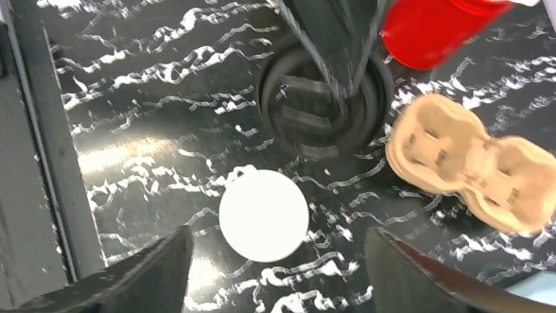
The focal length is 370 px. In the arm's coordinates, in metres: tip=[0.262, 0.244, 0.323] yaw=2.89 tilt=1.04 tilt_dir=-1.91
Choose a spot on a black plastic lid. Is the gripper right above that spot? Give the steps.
Black plastic lid: pixel (313, 124)
Spot straight below the gripper: (249, 242)
Gap right in the picture ≈ 0.034 m
Gap up in the picture ≈ 0.074 m
Picture right, in the arm's axes = (cos(yaw), sin(yaw)) = (cos(2.89), sin(2.89)) = (-0.969, 0.249)
Picture up, in the arm's axes = (-sin(yaw), cos(yaw)) = (-0.249, -0.969)
Move = gap right · picture right + gap up · picture up = 0.034 · (-0.969, 0.249) + 0.074 · (-0.249, -0.969) = (-0.051, -0.063) m
Target = tip + move = (0.262, 0.244) + (-0.051, -0.063) = (0.211, 0.181) m
Length of the move = √((-0.051)² + (-0.063)²) = 0.081 m
Lined up (within 0.02 m)? 0.081 ≥ 0.02, so no
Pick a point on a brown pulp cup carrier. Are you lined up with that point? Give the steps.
Brown pulp cup carrier: pixel (509, 181)
Spot straight below the gripper: (249, 242)
Gap right in the picture ≈ 0.340 m
Gap up in the picture ≈ 0.077 m
Picture right, in the arm's axes = (cos(yaw), sin(yaw)) = (cos(2.89), sin(2.89)) = (-0.969, 0.249)
Picture up, in the arm's axes = (-sin(yaw), cos(yaw)) = (-0.249, -0.969)
Move = gap right · picture right + gap up · picture up = 0.340 · (-0.969, 0.249) + 0.077 · (-0.249, -0.969) = (-0.349, 0.010) m
Target = tip + move = (0.262, 0.244) + (-0.349, 0.010) = (-0.087, 0.254) m
Length of the move = √((-0.349)² + 0.010²) = 0.349 m
Lined up (within 0.02 m)? 0.349 ≥ 0.02, so no
